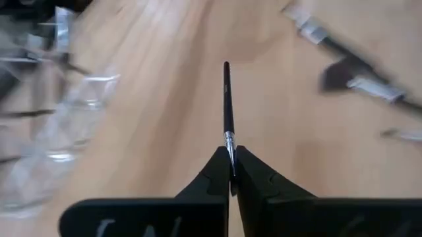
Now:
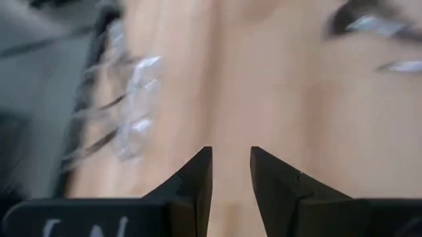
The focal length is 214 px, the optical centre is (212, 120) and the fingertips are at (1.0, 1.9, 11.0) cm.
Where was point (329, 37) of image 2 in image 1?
[323, 91]
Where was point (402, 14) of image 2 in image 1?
[398, 82]
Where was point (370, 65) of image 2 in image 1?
[369, 129]
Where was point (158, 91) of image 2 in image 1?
[99, 121]
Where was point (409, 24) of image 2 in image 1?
[408, 93]
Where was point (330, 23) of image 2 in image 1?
[324, 77]
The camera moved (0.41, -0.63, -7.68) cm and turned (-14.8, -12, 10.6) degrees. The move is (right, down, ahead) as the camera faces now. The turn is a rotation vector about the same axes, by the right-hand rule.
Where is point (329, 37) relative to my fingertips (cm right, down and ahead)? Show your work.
Same point in image 1: (323, 91)
Lens distortion: small
Corrected for the turn = (323, 91) rotated by (14.8, 12, -10.6) degrees = (387, -9)
Parallax in x = 387 − 329 = 58 px
Pixels from centre = 387 − 212 = 175 px
Depth = (focal length × move right − pixels from centre × move ahead) / parallax = (214 × 0.41 − 175 × (-7.68)) / 58 = (87.74 − (-1344)) / 58 = 1431.74 / 58 = 24.7 cm
Right of the camera ≈ 13.6 cm
Down from the camera ≈ -9.7 cm
Offset = (right, down, depth) − fingertips = (13.6, -9.7, 24.7) − (1.0, 1.9, 11.0) = (12.6, -11.6, 13.7) cm
Between the fingers? no
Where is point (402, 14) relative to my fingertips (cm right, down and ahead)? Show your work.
Same point in image 1: (398, 82)
Lens distortion: small
Corrected for the turn = (398, 82) rotated by (14.8, 12, -10.6) degrees = (509, -54)
Parallax in x = 509 − 402 = 107 px
Pixels from centre = 509 − 212 = 297 px
Depth = (focal length × move right − pixels from centre × move ahead) / parallax = (214 × 0.41 − 297 × (-7.68)) / 107 = (87.74 − (-2280.96)) / 107 = 2368.7 / 107 = 22.1 cm
Right of the camera ≈ 19.8 cm
Down from the camera ≈ -11.0 cm
Offset = (right, down, depth) − fingertips = (19.8, -11.0, 22.1) − (1.0, 1.9, 11.0) = (18.8, -12.9, 11.1) cm
Between the fingers? no
